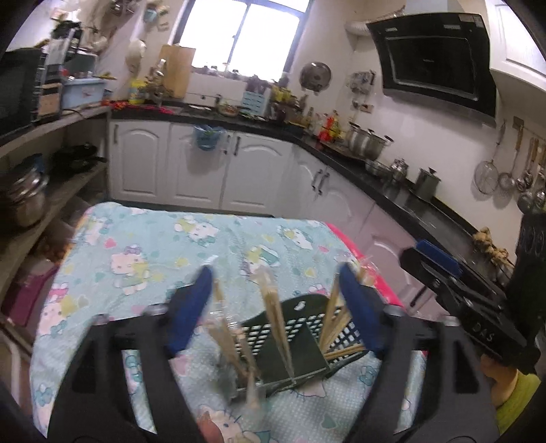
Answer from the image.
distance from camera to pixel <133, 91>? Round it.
It's about 1.16 metres away.
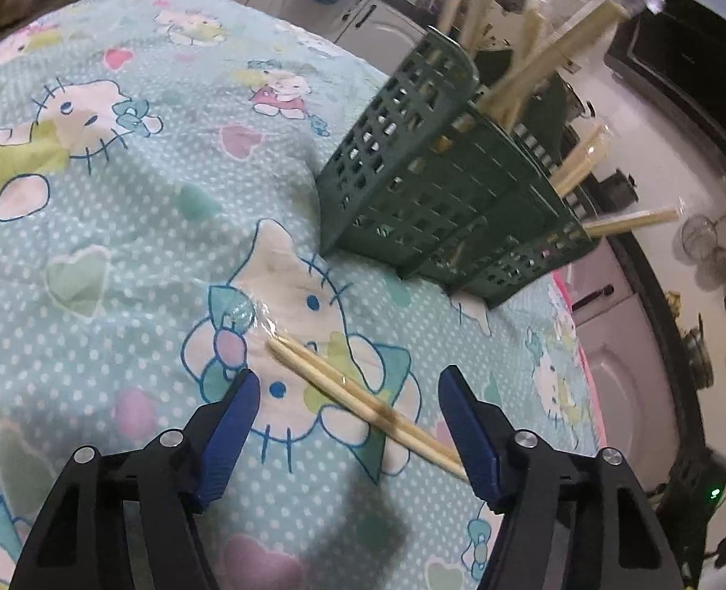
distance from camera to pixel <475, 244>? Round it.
It's about 0.19 metres away.
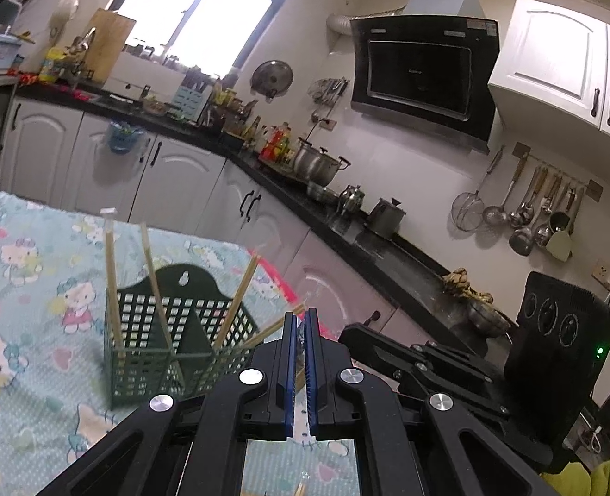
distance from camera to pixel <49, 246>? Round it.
It's about 0.36 metres away.
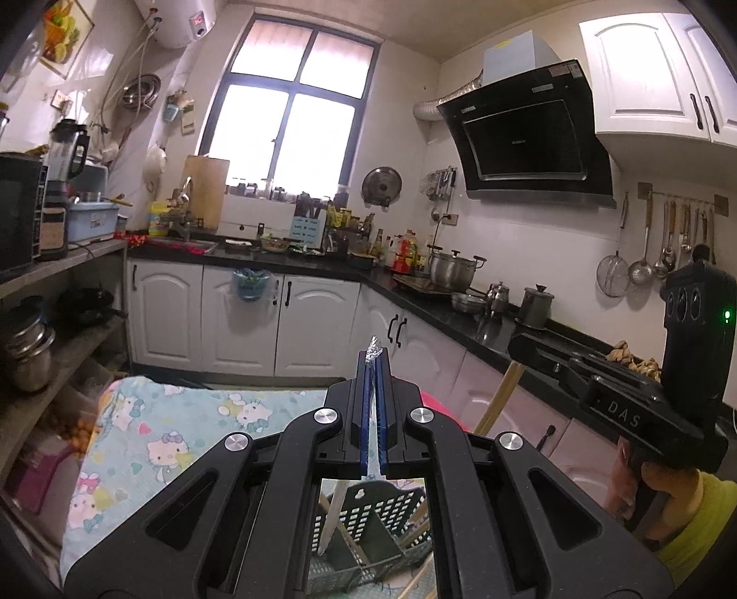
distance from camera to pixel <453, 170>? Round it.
It's about 1.70 metres away.
